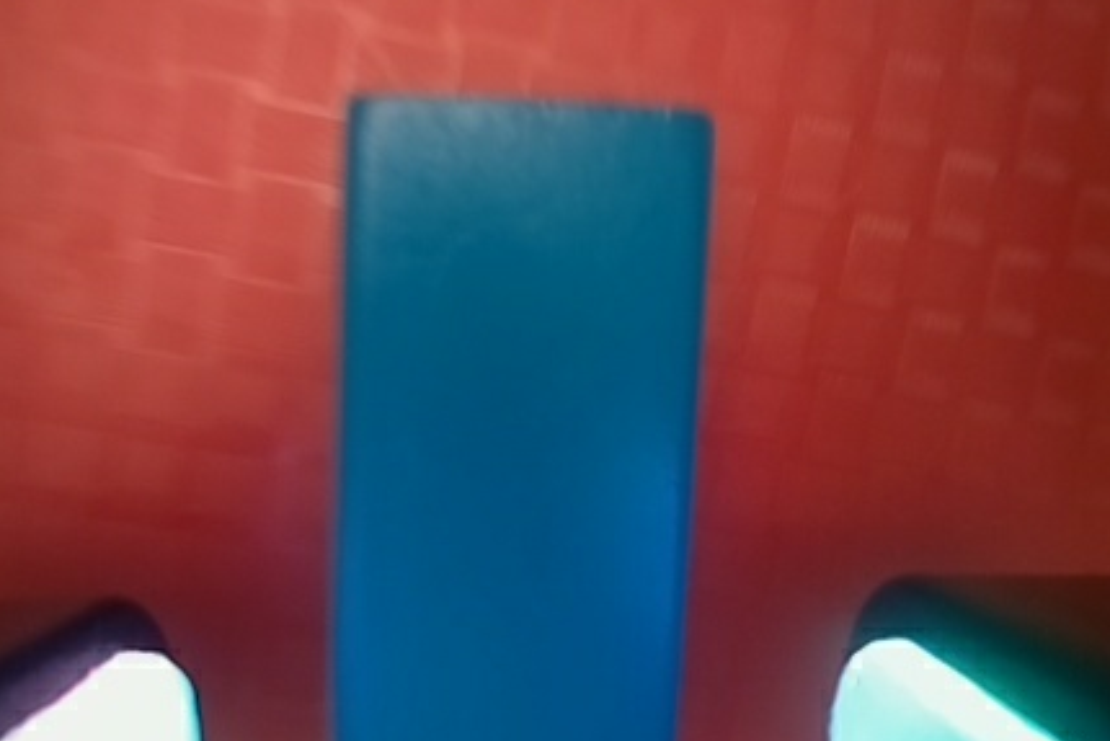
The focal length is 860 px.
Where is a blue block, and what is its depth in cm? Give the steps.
Pixel: (520, 468)
Endpoints: (339, 463), (693, 473)
Span in pixels = √((693 − 339)² + (473 − 463)²) = 354 px
True span ≈ 2.8 cm
Depth = focal length × true span ÷ span in pixels = 860 × 2.8 ÷ 354 = 6.8 cm
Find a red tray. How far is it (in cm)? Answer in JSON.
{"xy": [1049, 109], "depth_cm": 8.5}
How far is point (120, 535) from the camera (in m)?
0.08
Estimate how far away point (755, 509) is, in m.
0.09
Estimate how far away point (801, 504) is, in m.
0.09
